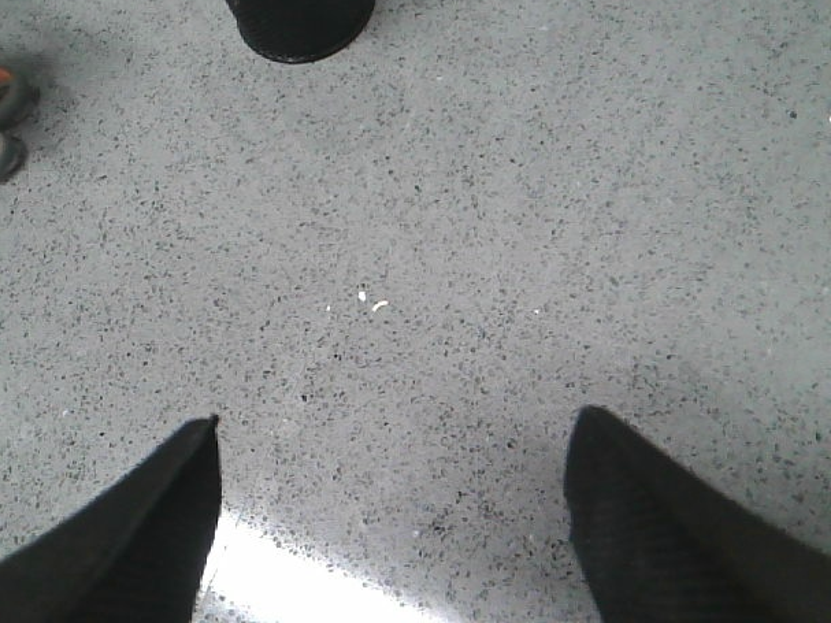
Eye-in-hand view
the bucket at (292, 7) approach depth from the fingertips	0.30 meters.
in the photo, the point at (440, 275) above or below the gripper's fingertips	Above.
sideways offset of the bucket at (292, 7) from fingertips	0.05 meters to the left.
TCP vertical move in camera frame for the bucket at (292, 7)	Up.
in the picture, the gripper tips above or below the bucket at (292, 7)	Below.
